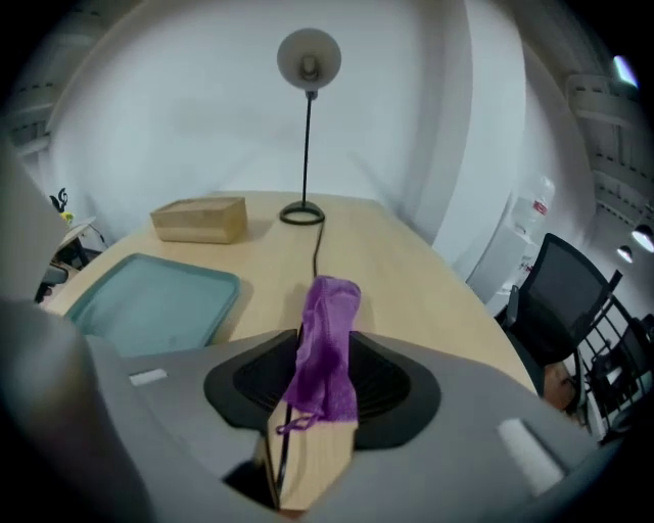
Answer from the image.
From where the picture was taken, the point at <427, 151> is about 27.6 in away.
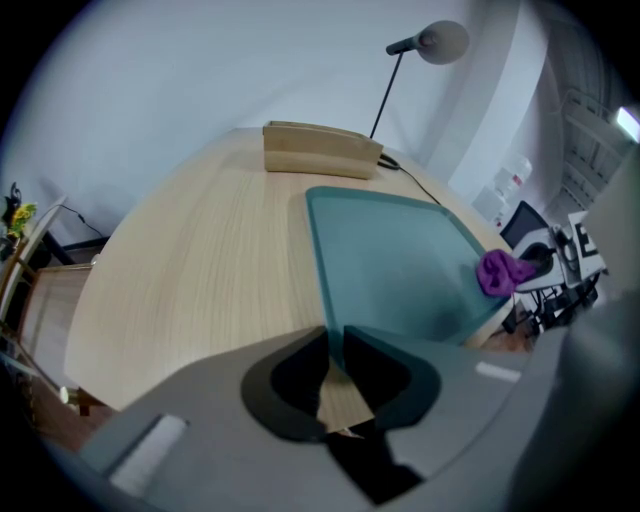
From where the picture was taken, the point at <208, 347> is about 3.1 in away.
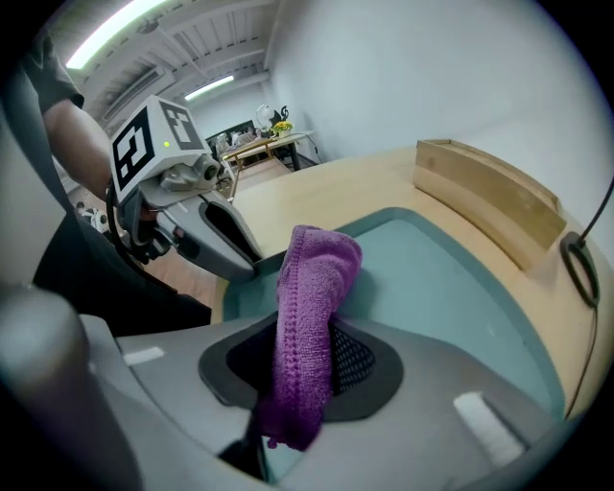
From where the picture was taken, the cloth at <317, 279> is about 3.7 in away.
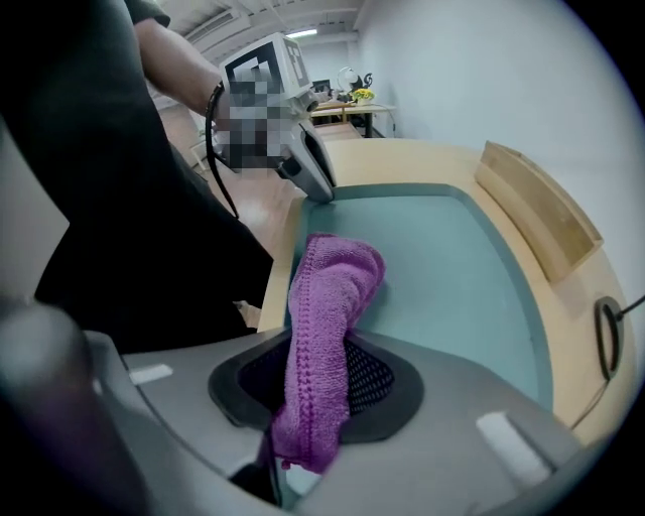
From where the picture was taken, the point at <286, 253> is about 6.0 in away.
